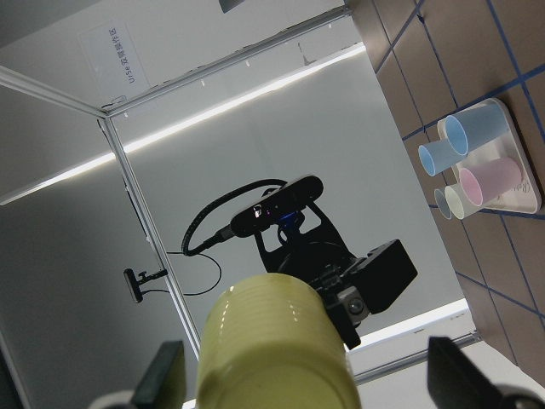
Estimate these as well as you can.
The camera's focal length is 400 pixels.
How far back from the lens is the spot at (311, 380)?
0.13 m
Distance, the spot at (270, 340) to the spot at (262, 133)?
2.55 m
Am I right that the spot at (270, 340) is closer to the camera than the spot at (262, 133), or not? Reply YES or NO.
YES
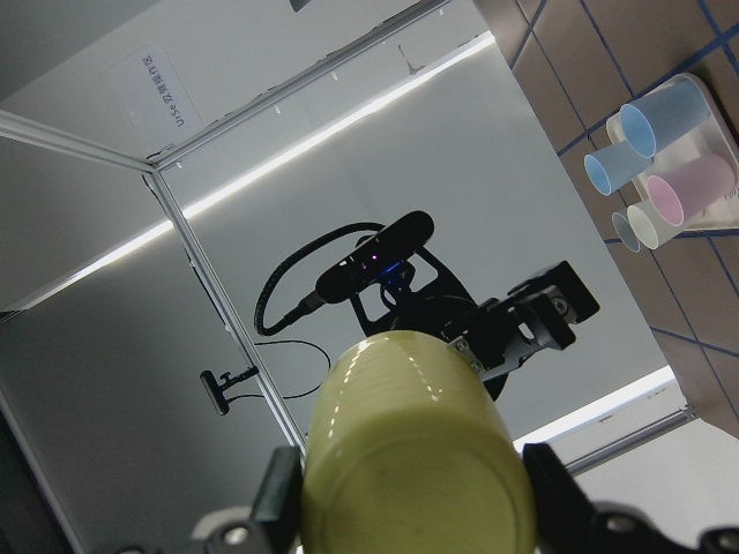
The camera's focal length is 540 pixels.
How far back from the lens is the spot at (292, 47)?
2.65 m
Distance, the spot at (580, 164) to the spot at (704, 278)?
0.39 m
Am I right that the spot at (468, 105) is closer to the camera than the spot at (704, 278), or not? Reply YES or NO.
NO
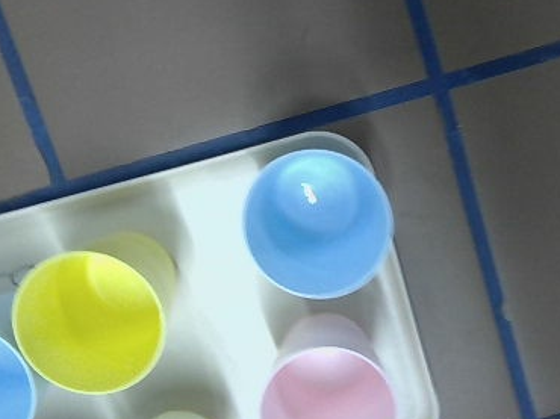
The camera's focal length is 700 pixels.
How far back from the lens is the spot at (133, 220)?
0.44 m
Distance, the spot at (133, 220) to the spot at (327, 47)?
0.16 m
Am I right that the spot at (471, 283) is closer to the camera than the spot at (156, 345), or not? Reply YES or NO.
NO
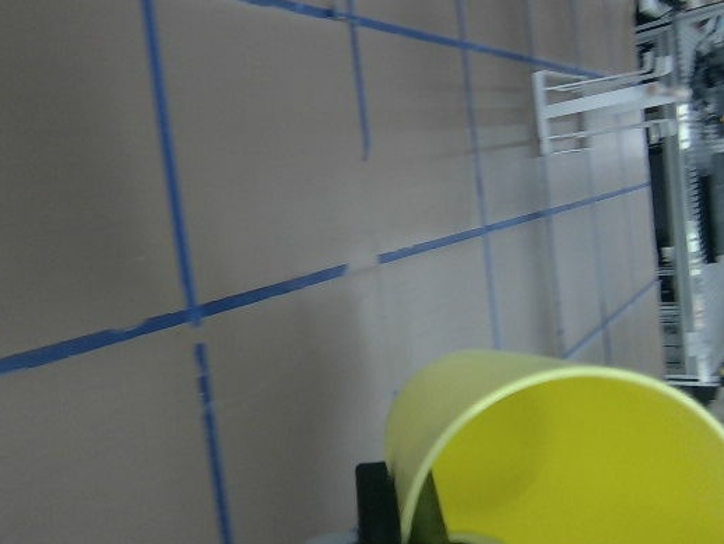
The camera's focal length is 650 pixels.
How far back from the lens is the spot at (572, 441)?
0.19 m
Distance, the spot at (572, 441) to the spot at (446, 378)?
0.05 m
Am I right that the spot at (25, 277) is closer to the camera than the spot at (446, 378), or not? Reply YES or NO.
NO
